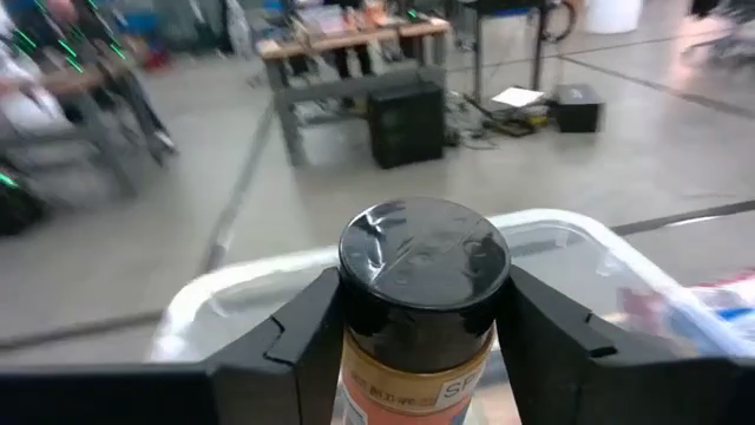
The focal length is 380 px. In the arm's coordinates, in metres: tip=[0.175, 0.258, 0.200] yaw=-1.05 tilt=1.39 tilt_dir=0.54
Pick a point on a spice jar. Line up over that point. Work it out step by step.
Spice jar: at (415, 278)
Going straight down, the gripper lands at: (416, 282)
Gap right in the picture ≈ -0.001 m
Gap up in the picture ≈ -0.017 m
Picture right, in the arm's axes = (cos(yaw), sin(yaw)) = (cos(-1.05), sin(-1.05)) = (0.498, -0.867)
Picture up, in the arm's axes = (-sin(yaw), cos(yaw)) = (0.867, 0.498)
Move = gap right * picture right + gap up * picture up = -0.001 * (0.498, -0.867) + (-0.017) * (0.867, 0.498) = (-0.015, -0.008) m
Target = tip + move = (0.175, 0.258) + (-0.015, -0.008) = (0.160, 0.250) m
Distance to move = sqrt((-0.015)^2 + (-0.008)^2) = 0.017 m
Already lined up (within 0.02 m)? 0.017 < 0.02, so yes
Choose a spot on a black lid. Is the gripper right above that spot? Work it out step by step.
Black lid: at (421, 353)
Going straight down, the gripper lands at: (416, 282)
Gap right in the picture ≈ -0.001 m
Gap up in the picture ≈ -0.026 m
Picture right, in the arm's axes = (cos(yaw), sin(yaw)) = (cos(-1.05), sin(-1.05)) = (0.498, -0.867)
Picture up, in the arm's axes = (-sin(yaw), cos(yaw)) = (0.867, 0.498)
Move = gap right * picture right + gap up * picture up = -0.001 * (0.498, -0.867) + (-0.026) * (0.867, 0.498) = (-0.023, -0.012) m
Target = tip + move = (0.175, 0.258) + (-0.023, -0.012) = (0.152, 0.246) m
Distance to move = sqrt((-0.023)^2 + (-0.012)^2) = 0.026 m
Lined up (within 0.02 m)? 0.026 >= 0.02, so no
